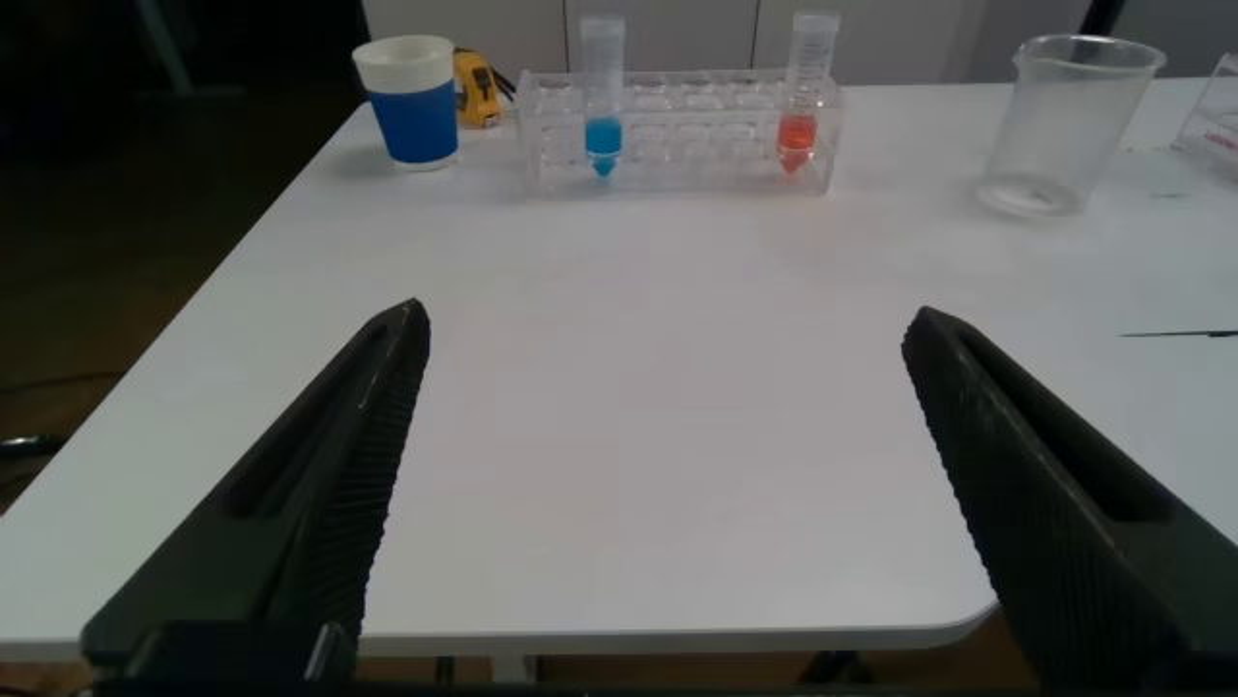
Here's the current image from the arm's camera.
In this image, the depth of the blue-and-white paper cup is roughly 46.4 cm.
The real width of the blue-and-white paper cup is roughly 6.3 cm.
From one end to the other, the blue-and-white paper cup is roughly 10.6 cm.
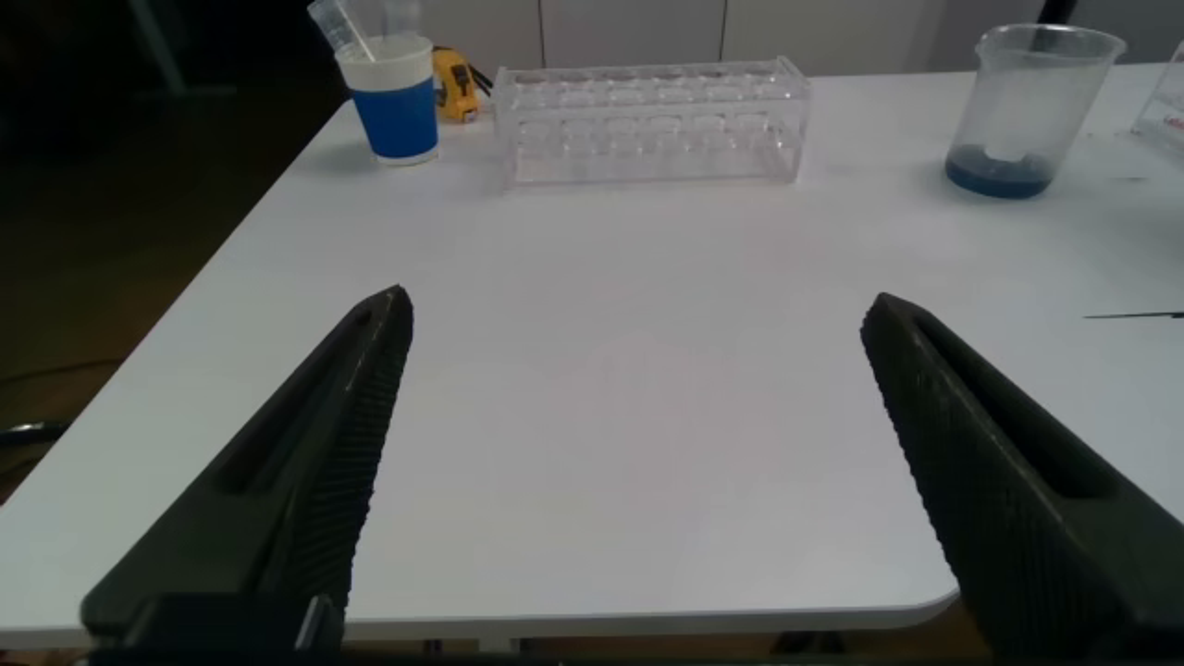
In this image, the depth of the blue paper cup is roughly 47.4 cm.
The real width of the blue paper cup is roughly 6.4 cm.
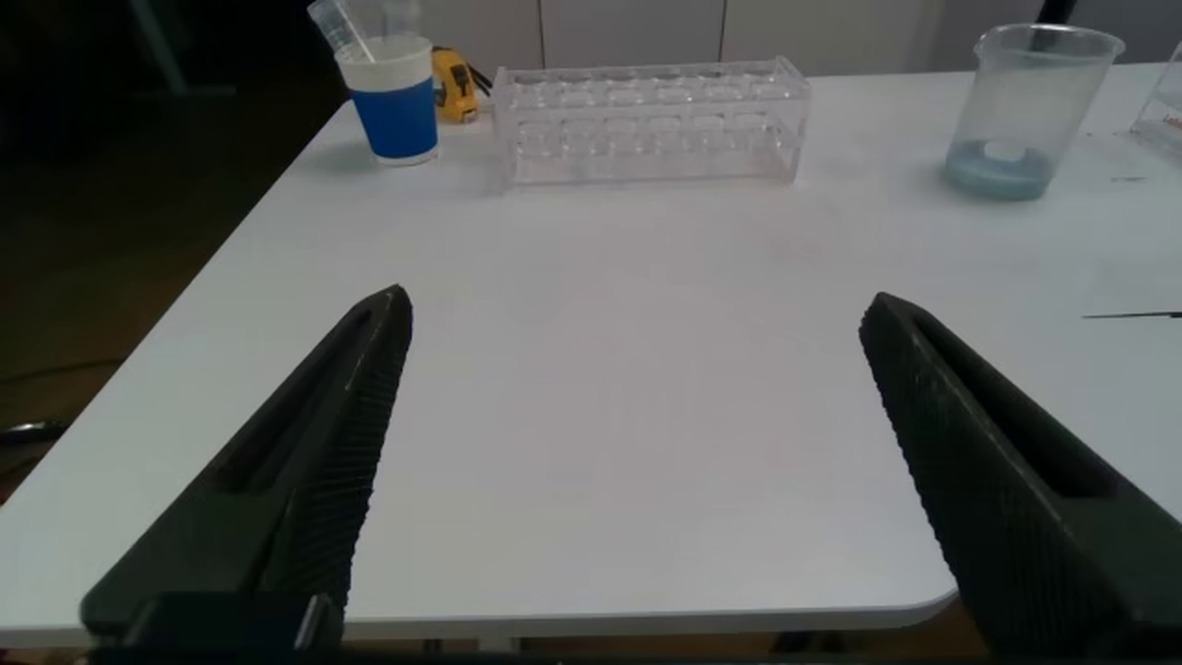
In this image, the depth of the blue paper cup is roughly 47.3 cm.
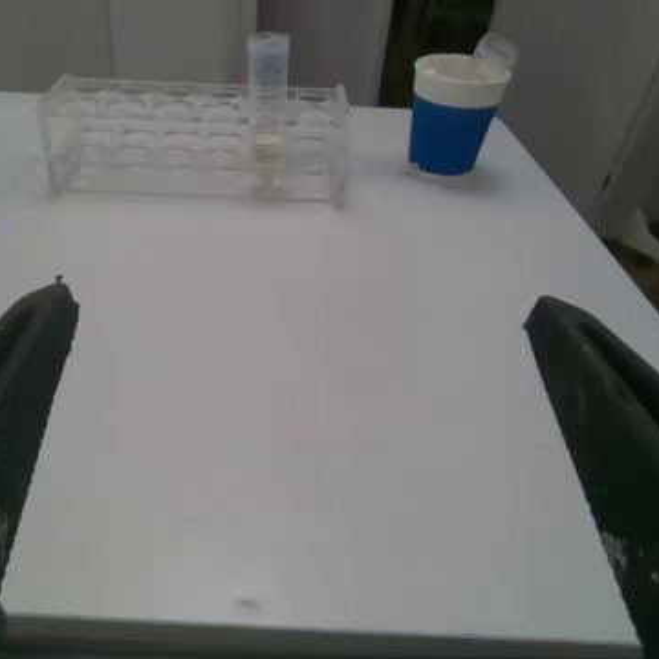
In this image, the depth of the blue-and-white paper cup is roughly 46.8 cm.
